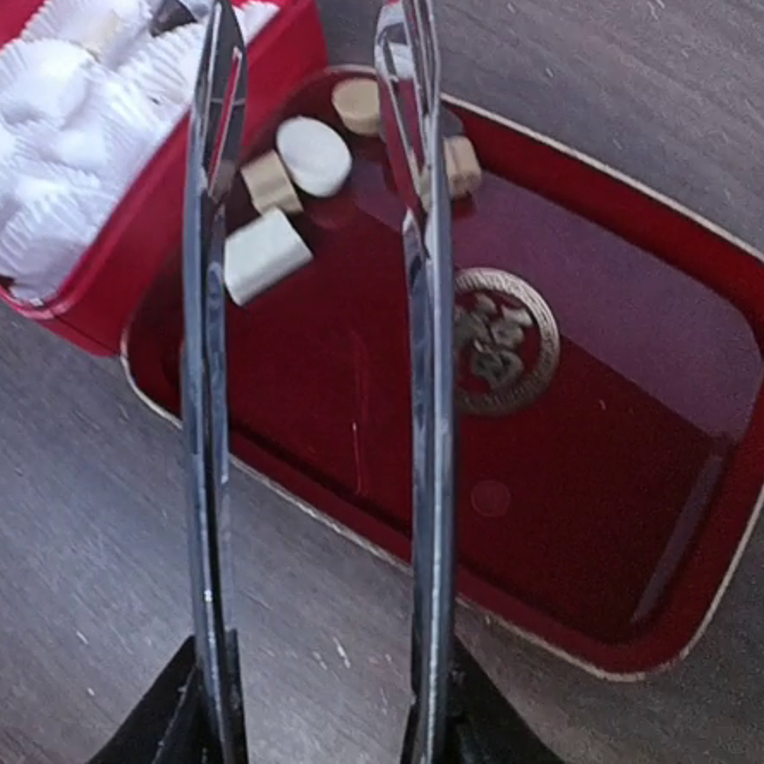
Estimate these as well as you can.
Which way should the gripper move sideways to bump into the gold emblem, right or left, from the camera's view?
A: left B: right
B: right
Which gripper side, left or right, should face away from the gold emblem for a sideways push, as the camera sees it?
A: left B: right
A: left
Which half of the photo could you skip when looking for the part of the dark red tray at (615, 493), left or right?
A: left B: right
A: left
